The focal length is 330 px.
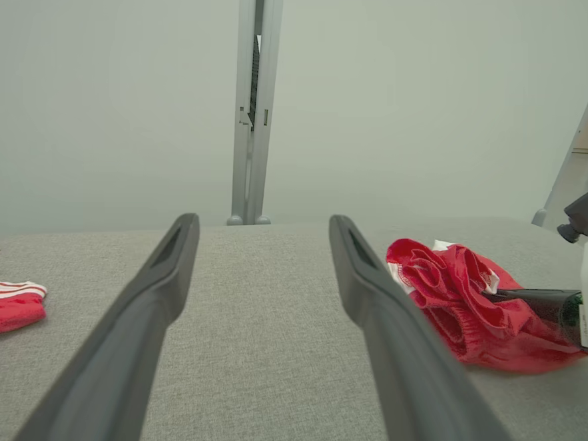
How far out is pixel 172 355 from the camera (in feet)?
0.836

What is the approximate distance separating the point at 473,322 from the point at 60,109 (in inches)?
28.64

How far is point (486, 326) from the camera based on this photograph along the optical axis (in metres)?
0.262

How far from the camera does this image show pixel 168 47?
0.588 meters

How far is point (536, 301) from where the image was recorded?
0.303 metres

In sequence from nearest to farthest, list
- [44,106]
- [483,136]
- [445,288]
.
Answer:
[445,288], [44,106], [483,136]

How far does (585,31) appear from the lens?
86.5 cm

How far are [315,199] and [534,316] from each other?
583 mm

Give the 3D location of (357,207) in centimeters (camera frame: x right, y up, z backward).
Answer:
(16.8, 3.6, -88.8)

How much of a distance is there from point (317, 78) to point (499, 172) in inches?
24.66

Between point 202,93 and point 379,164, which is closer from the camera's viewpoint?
point 202,93

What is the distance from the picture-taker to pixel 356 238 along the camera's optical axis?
9.8 centimetres

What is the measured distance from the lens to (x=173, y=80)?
24.25 inches

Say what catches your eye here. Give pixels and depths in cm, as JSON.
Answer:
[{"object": "garment", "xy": [446, 290], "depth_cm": 28.8}]

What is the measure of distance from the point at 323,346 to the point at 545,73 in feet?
3.261

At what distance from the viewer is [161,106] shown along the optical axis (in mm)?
629

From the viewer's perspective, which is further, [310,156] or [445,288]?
[310,156]

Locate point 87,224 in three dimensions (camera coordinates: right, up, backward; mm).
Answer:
(-466, -9, -685)
